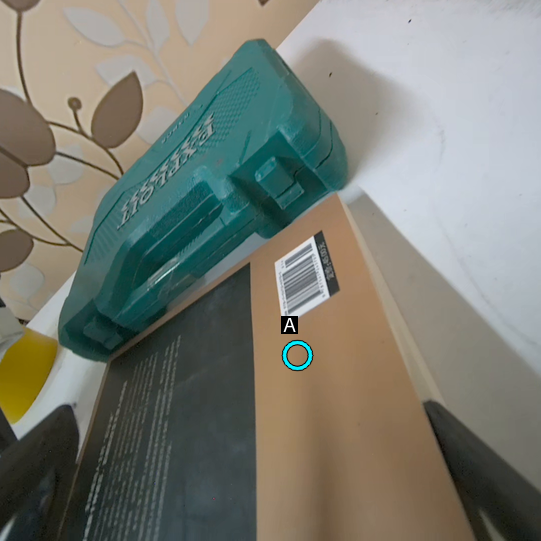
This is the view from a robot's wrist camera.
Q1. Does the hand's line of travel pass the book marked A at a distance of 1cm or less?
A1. no

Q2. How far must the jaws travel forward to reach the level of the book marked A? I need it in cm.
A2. 3.8cm

